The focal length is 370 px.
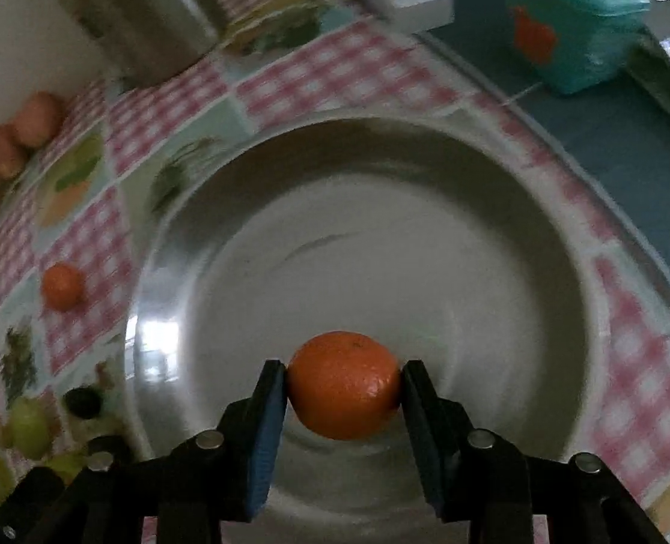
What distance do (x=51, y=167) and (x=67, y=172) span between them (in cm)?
4.7

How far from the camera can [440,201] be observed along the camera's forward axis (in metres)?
0.183

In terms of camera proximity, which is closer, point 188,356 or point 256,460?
point 256,460

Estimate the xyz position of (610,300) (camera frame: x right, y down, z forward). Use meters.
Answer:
(0.140, 0.014, 0.149)

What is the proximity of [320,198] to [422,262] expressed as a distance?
68 millimetres

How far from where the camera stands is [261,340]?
7.50 inches

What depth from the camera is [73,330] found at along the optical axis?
0.231 metres

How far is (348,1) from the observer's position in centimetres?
26.6

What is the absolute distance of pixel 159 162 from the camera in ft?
0.837

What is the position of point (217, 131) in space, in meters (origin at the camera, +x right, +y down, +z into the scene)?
(-0.086, -0.103, 0.247)

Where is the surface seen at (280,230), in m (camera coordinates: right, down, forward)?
(-0.031, -0.023, 0.206)

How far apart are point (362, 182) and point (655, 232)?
0.177 metres

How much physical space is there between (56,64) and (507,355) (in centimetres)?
56.3

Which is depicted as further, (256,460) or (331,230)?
(331,230)

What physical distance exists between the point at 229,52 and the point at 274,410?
1.018ft

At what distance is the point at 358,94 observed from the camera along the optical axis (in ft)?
0.739

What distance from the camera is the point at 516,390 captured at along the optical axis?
14.6 cm

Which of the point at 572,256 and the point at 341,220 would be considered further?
the point at 341,220

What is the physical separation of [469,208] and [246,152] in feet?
0.400

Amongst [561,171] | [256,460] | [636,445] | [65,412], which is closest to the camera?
[256,460]

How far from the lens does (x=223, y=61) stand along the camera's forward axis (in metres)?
0.278

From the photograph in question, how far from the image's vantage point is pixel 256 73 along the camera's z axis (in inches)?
10.18

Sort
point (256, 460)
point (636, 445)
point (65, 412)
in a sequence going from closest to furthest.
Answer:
point (256, 460), point (636, 445), point (65, 412)
